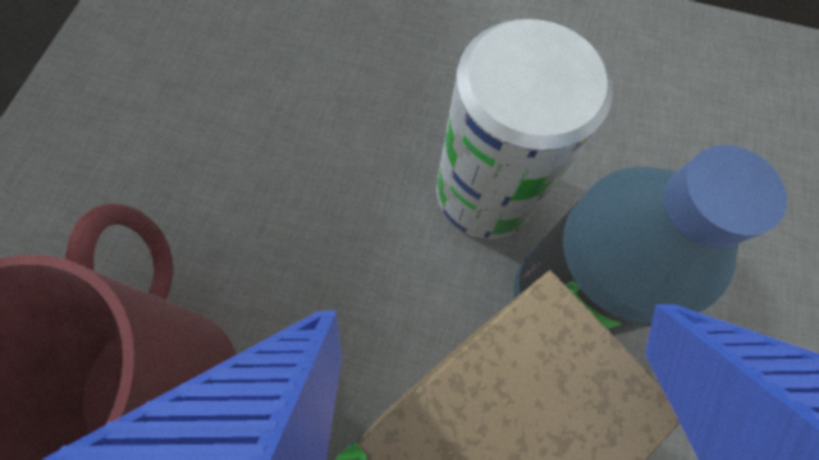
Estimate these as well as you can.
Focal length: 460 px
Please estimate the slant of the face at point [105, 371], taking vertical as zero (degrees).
90°.
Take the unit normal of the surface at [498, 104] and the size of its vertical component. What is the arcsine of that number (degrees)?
90°.
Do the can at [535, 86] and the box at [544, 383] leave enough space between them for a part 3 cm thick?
Yes.
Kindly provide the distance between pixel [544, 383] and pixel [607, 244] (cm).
7 cm.
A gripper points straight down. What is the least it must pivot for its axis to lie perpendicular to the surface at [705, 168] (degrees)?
0°.
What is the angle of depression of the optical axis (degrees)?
70°.
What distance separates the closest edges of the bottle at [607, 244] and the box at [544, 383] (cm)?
3 cm.
